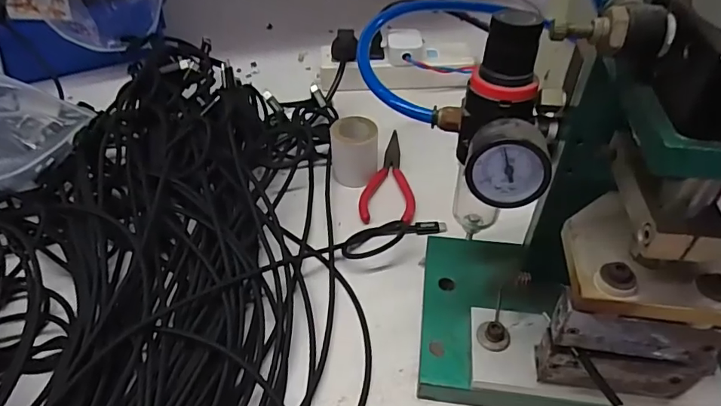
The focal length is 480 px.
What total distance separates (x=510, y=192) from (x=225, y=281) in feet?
0.637

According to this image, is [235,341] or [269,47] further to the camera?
[269,47]

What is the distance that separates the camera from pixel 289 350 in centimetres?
31.3

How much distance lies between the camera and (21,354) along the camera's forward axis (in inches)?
10.95

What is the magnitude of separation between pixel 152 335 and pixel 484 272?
223 millimetres

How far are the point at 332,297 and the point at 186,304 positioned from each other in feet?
0.326

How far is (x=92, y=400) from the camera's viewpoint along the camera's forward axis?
0.880ft

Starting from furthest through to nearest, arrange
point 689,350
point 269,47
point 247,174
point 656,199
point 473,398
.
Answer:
point 269,47 → point 247,174 → point 473,398 → point 689,350 → point 656,199

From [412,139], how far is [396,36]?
13.5 centimetres

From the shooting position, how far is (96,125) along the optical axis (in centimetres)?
39.4

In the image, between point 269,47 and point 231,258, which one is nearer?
point 231,258

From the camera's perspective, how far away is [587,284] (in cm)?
21.5

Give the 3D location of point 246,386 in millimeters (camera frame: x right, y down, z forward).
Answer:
(-69, 111, 291)

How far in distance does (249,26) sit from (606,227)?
1.918 feet

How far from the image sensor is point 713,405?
0.858 feet

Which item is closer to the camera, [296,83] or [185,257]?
[185,257]

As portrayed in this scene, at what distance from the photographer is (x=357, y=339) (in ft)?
1.068

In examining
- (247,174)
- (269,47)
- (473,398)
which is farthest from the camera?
(269,47)

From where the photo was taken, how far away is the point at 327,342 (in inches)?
12.70

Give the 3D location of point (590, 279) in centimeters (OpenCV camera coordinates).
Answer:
(10.3, 3.4, 21.6)

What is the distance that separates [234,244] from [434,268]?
14.4cm

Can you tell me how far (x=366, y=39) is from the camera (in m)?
0.320

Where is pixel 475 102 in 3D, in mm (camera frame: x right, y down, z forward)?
(64, -56, 267)
